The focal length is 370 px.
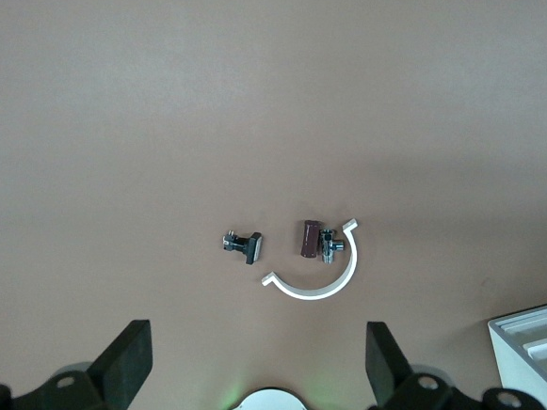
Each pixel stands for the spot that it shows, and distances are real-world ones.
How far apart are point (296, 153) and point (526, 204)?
40.8 centimetres

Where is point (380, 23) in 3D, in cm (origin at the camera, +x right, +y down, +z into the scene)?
(16.6, -28.1, 55.7)

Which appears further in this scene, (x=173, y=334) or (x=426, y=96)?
(x=173, y=334)

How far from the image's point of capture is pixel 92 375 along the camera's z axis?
0.388ft

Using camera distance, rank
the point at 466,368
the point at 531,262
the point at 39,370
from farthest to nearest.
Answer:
1. the point at 39,370
2. the point at 466,368
3. the point at 531,262

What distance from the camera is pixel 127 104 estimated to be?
608 mm

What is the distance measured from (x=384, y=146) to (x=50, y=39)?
569mm

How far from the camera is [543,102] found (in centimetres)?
57.3

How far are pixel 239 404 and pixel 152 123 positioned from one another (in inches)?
22.48

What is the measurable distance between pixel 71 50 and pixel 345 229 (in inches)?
21.09

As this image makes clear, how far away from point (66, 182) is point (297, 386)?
1.907ft

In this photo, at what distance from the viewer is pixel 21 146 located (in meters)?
0.63

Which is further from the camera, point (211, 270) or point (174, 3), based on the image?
point (211, 270)

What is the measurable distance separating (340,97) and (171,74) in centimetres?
27.5

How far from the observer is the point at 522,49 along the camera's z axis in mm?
555

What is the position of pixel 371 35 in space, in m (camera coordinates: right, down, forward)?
(0.153, -0.265, 0.562)

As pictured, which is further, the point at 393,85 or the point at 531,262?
the point at 531,262

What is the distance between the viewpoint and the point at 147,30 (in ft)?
1.90

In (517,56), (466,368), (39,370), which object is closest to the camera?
(517,56)

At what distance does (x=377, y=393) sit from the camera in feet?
0.43

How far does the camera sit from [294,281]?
2.197 ft

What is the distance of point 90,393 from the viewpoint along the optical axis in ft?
0.35

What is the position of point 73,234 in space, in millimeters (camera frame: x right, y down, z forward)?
(-363, 54, 668)
